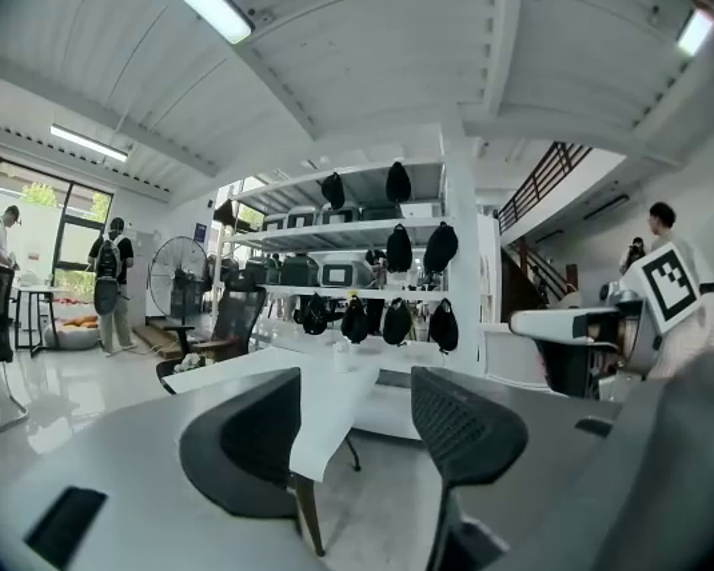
> In this image, which is closer: the spot at pixel <485, 268> or the spot at pixel <438, 170>?
spot at pixel <438, 170>
> Given the spot at pixel <379, 427> and the spot at pixel <366, 382>, return the one closer to the camera.
spot at pixel <366, 382>
> Estimate depth: the spot at pixel <382, 407>. I need it in metres. Digits only.
1.41
> Give the 3D distance separating the spot at pixel <485, 268> and the spot at pixel <438, 170>. I need it in metres. Digits only.
2.48
